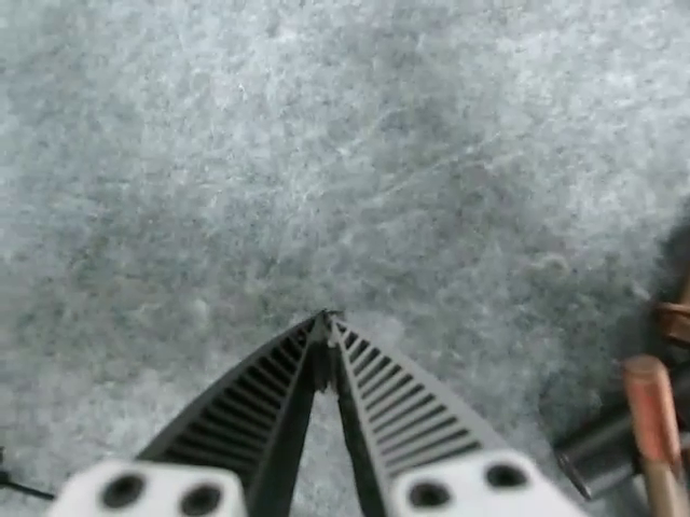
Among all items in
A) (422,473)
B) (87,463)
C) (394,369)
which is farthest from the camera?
(87,463)

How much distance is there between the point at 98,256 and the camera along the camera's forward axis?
0.167m

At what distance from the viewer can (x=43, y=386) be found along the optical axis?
0.535 feet

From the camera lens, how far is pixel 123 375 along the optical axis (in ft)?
0.534

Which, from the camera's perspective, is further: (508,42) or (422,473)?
(508,42)

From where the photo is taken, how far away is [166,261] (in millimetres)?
166

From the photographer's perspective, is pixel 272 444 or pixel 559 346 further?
pixel 559 346

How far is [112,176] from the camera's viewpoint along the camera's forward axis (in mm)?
170

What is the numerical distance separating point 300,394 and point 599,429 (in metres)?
0.099

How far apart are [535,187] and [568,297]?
0.126 feet

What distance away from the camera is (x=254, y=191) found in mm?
167

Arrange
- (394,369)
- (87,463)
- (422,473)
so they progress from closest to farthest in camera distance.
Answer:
(422,473) < (394,369) < (87,463)

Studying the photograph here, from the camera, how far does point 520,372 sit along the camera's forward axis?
0.527 ft

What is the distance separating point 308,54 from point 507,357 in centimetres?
12.4

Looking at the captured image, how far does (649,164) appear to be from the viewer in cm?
16.5

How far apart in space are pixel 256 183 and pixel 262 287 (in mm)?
36

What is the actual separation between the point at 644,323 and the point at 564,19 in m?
0.107

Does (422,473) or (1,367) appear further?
(1,367)

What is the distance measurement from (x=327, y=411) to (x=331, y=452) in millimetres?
13

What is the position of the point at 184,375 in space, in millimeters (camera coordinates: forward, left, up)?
(162, 53, -39)

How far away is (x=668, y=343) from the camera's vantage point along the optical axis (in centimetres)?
15.8

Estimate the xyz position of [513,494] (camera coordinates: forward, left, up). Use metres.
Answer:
(0.071, -0.024, -0.034)

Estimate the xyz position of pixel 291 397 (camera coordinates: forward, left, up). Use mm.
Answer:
(102, 11, -29)
